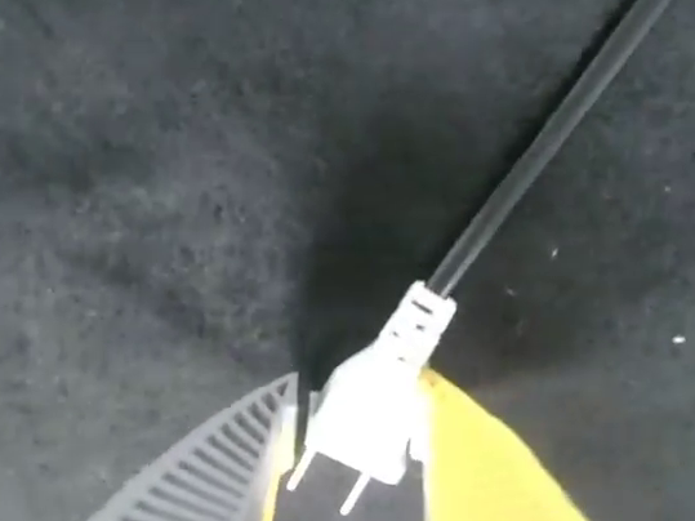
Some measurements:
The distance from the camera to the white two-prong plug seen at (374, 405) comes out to 0.113 m.
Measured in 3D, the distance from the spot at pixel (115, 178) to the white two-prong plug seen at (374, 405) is 0.063 m.
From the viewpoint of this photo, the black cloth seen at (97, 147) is 0.101 m away.
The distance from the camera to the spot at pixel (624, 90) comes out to 0.100 m.
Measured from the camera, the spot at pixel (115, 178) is 0.104 m away.
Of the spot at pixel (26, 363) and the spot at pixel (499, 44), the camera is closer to the spot at pixel (499, 44).
